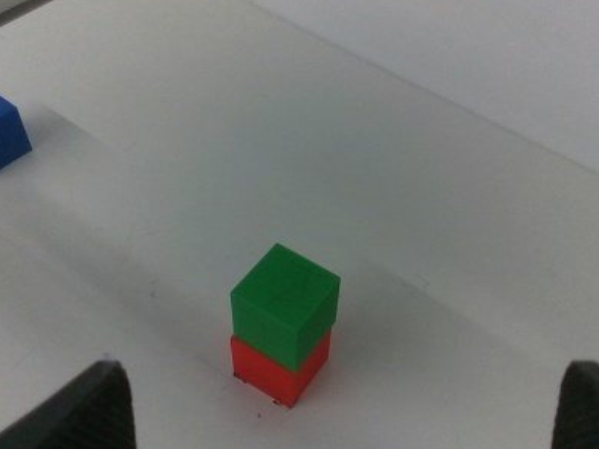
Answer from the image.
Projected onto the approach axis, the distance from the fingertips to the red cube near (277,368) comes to 11 inches.
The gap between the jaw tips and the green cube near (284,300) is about 12 inches.
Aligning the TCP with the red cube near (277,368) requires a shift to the left.
